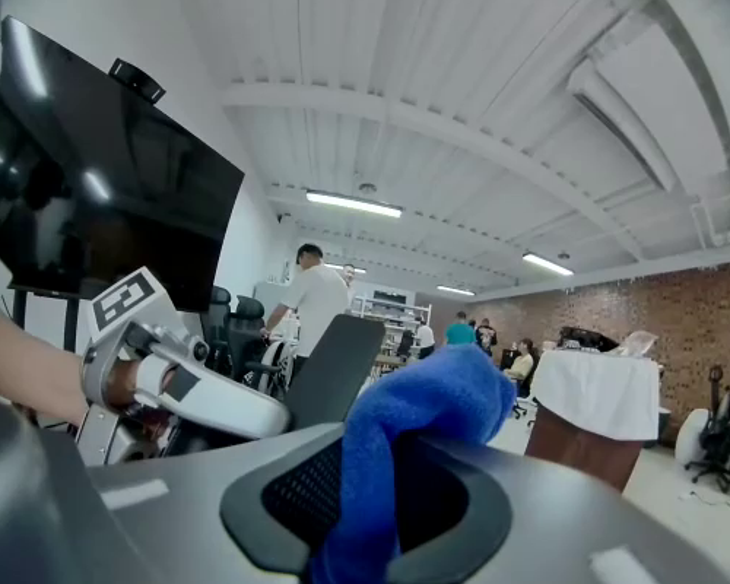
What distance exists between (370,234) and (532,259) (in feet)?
9.530

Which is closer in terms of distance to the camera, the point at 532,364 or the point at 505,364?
the point at 532,364

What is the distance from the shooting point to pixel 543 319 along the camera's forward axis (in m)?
3.858

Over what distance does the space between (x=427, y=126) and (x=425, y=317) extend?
3.883 m

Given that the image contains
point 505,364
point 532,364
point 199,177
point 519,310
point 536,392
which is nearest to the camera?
point 536,392

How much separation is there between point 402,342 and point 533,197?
138.82 inches

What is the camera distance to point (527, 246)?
133.52 inches

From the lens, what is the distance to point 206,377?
11.0cm

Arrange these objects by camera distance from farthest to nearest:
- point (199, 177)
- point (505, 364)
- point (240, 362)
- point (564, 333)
1. point (505, 364)
2. point (240, 362)
3. point (564, 333)
4. point (199, 177)

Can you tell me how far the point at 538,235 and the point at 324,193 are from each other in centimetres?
327.8

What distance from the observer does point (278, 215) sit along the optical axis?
3.854m

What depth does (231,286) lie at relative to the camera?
248.8 cm

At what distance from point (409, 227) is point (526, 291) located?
10.558ft

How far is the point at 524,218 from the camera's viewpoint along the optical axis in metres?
2.686

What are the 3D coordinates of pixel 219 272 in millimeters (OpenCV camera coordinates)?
(-1589, -244, 2194)

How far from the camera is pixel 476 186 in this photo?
7.889ft

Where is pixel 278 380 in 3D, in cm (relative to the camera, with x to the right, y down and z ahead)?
(-61.8, 61.1, 141.7)

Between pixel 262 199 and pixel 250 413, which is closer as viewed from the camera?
pixel 250 413

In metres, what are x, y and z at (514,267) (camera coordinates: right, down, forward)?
(3.295, -0.600, 4.317)

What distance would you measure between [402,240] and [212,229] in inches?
150.34

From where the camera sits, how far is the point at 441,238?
3.890 metres

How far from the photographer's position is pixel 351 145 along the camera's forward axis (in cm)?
221.0

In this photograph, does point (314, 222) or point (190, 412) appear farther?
point (314, 222)
